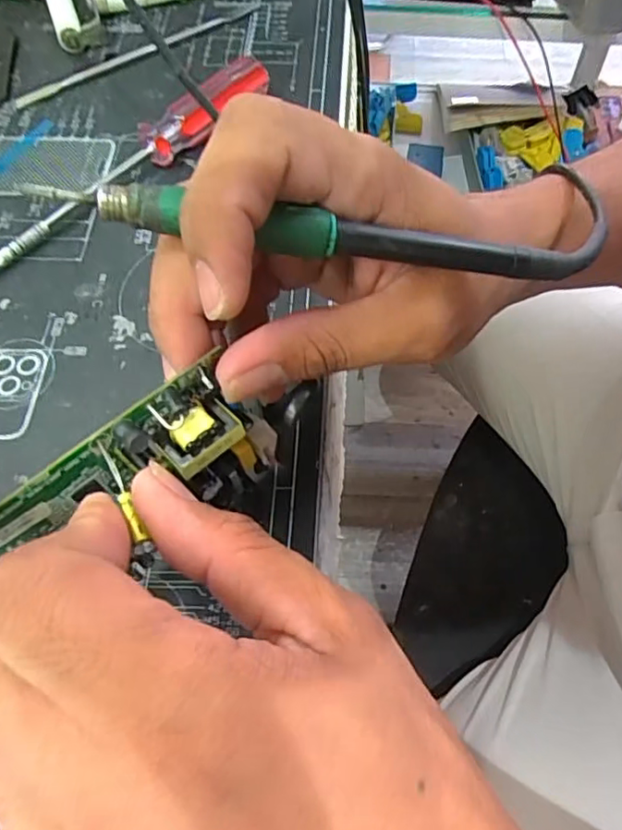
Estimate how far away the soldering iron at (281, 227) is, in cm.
16.5
